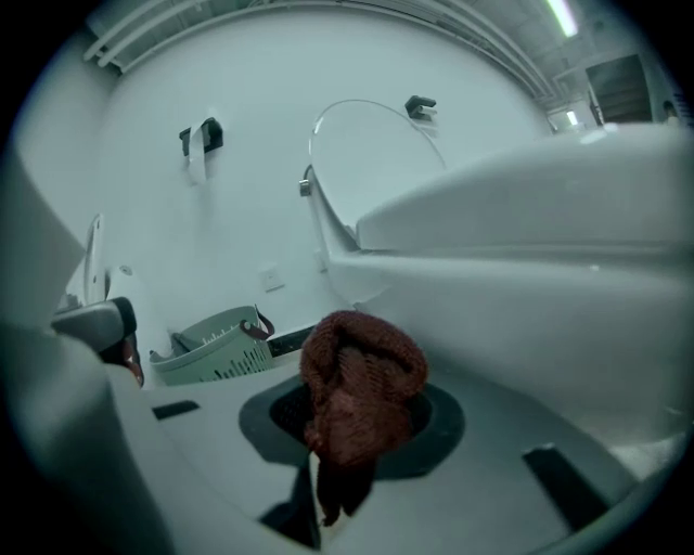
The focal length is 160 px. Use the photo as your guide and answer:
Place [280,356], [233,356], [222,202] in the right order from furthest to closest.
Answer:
[280,356]
[222,202]
[233,356]

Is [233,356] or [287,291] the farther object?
[287,291]

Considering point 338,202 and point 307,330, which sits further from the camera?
point 307,330

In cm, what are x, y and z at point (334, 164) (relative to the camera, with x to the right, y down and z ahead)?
(-4.1, -24.2, 31.3)

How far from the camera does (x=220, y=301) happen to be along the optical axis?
60.4 cm

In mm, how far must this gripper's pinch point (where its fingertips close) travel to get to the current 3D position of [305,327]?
665

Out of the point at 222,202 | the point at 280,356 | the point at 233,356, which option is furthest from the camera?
the point at 280,356

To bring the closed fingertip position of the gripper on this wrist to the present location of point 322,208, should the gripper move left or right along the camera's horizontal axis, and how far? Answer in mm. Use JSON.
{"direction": "left", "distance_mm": 58}

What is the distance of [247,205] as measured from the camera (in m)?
0.577

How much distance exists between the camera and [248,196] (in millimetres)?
572

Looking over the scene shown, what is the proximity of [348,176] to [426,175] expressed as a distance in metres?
0.207

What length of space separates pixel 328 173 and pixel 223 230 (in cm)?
55.4

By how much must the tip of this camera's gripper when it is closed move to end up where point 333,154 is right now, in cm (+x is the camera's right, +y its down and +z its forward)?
(-3.8, -32.5, 20.9)

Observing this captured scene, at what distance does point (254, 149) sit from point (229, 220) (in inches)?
13.10

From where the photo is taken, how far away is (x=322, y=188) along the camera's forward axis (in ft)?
0.985

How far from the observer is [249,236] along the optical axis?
0.600m

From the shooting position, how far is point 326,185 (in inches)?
11.94

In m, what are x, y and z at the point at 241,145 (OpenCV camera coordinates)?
(-0.492, -0.570, 0.519)

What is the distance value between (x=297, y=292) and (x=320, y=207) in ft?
1.457

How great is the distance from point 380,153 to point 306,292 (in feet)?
1.880

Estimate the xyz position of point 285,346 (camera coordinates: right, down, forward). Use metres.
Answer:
(-0.314, 0.328, 0.690)

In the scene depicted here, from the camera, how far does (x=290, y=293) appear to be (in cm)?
67.1

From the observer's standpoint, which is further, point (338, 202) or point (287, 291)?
point (287, 291)

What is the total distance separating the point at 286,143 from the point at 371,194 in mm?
573

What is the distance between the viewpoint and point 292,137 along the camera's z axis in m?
0.568

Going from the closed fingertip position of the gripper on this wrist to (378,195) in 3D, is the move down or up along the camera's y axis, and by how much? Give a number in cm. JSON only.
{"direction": "up", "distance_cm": 22.6}

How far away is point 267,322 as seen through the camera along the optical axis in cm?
43.6
